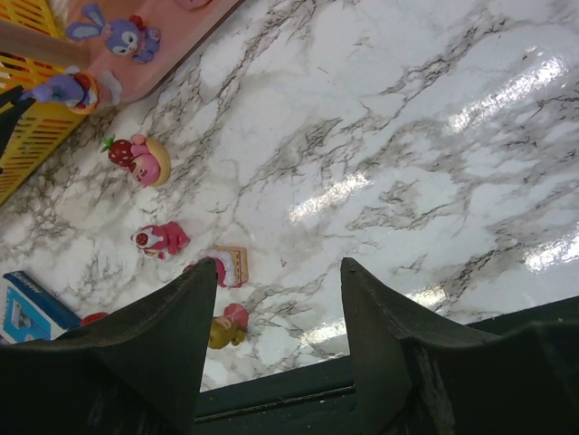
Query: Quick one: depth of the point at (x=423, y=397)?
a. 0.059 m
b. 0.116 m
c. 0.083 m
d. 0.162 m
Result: a.
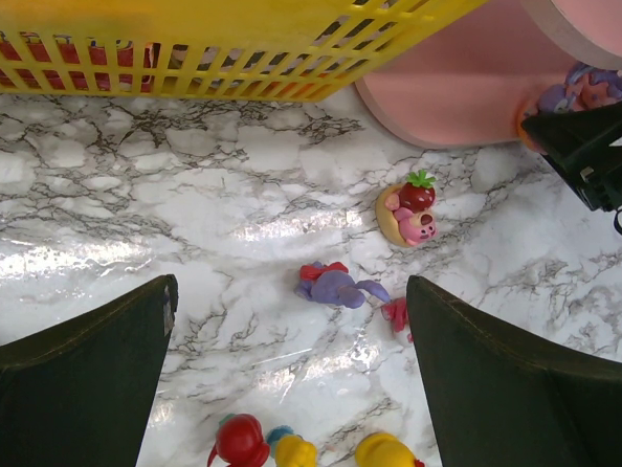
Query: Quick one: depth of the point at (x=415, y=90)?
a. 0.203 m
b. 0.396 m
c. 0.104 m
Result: b.
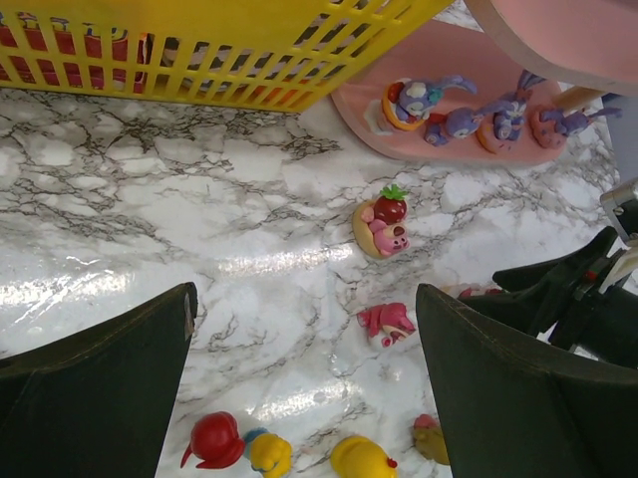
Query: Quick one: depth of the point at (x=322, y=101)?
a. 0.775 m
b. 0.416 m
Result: b.
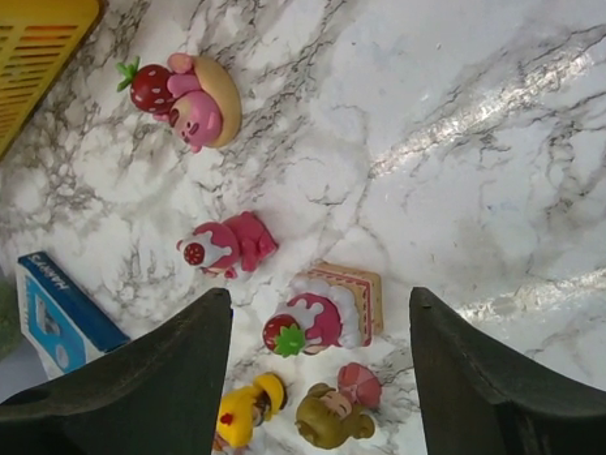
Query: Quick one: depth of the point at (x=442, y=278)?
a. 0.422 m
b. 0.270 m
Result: b.
